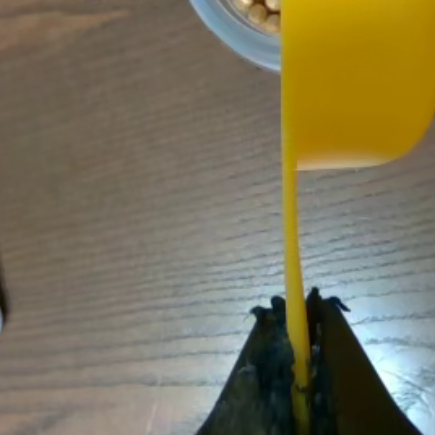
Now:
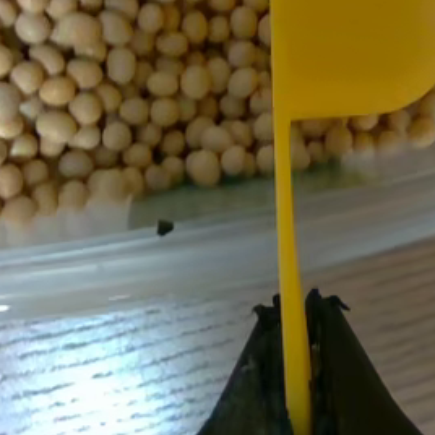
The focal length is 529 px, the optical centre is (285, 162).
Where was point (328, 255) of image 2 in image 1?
out of view
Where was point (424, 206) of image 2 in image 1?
out of view
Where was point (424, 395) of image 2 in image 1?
out of view
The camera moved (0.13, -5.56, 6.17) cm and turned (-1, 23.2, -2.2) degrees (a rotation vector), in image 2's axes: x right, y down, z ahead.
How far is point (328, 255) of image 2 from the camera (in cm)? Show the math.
In image 1: out of view, so can't triangulate
Estimated depth ~ 9.5 cm
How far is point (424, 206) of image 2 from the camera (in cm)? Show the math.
In image 1: out of view, so can't triangulate
Estimated depth ~ 9.8 cm
